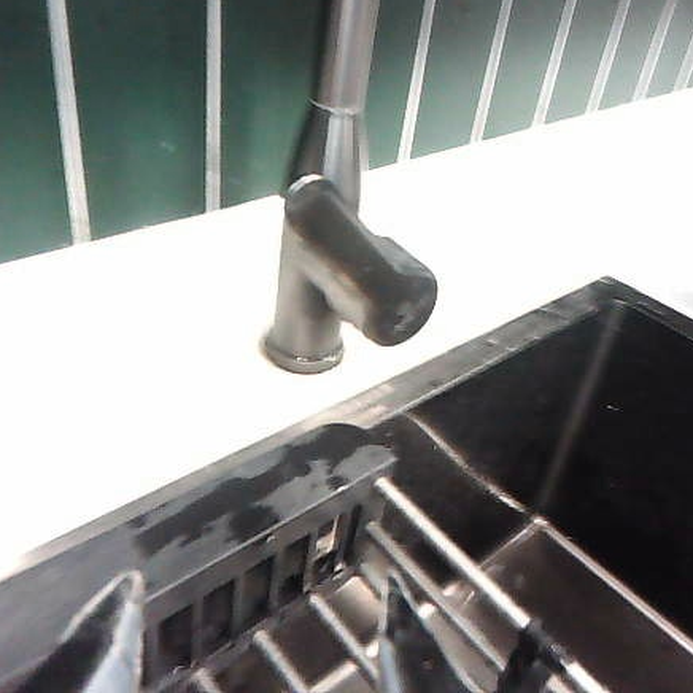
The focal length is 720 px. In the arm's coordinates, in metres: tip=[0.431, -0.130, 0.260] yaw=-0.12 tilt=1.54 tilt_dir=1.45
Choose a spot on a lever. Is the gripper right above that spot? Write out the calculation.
Lever: at (358, 272)
Going straight down, the gripper lands: below the picture
Gap right in the picture: about 0.018 m
Gap up in the picture: about 0.199 m
Picture right, in the arm's axes = (cos(yaw), sin(yaw)) = (cos(-0.12), sin(-0.12)) = (0.993, -0.120)
Picture up, in the arm's axes = (-sin(yaw), cos(yaw)) = (0.120, 0.993)
Move = gap right * picture right + gap up * picture up = 0.018 * (0.993, -0.120) + 0.199 * (0.120, 0.993) = (0.042, 0.195) m
New position = tip + move = (0.431, -0.130) + (0.042, 0.195) = (0.473, 0.065) m
Distance to move = sqrt(0.042^2 + 0.195^2) = 0.199 m
Lined up (within 0.02 m)? 0.199 >= 0.02, so no
